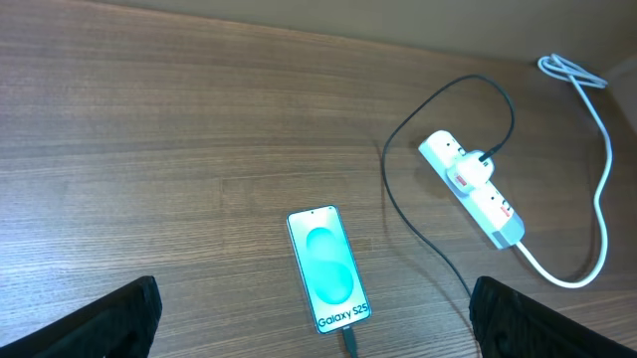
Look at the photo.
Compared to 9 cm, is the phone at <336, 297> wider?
No.
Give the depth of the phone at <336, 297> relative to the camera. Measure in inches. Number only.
15.1
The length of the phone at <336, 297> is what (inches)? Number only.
5.7
